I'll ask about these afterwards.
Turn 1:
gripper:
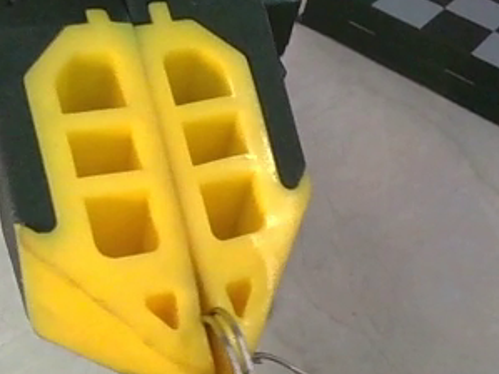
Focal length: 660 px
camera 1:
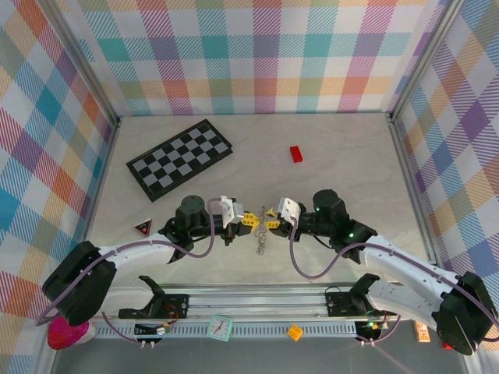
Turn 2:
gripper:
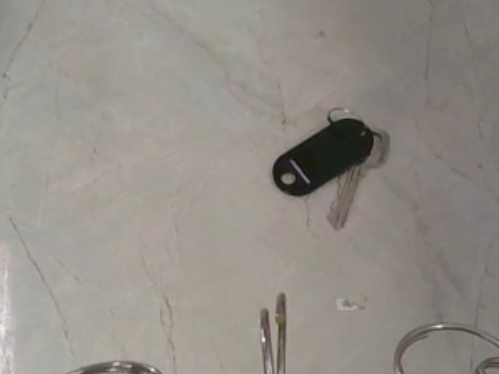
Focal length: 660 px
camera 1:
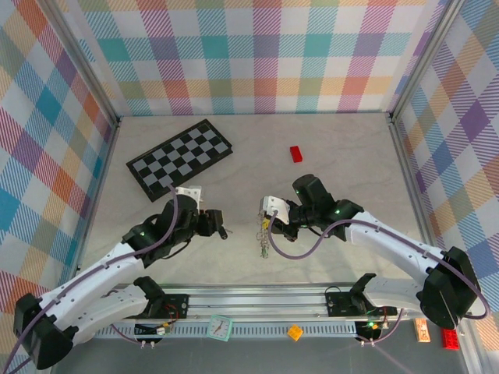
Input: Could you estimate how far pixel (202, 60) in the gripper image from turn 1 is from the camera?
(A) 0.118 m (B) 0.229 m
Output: A
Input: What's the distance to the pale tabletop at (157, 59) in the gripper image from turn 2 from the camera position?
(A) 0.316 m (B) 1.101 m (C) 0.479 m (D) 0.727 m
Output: A
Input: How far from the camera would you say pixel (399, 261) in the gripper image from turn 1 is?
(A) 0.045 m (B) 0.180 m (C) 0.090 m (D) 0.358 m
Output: D
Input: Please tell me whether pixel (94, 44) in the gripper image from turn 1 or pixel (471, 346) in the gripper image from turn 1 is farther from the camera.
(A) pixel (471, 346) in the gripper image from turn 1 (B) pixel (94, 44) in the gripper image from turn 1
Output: A
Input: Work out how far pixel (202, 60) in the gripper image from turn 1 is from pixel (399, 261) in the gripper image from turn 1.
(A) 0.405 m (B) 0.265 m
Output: B
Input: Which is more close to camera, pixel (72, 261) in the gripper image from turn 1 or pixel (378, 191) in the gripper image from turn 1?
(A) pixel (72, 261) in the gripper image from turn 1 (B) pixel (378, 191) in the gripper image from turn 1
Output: A
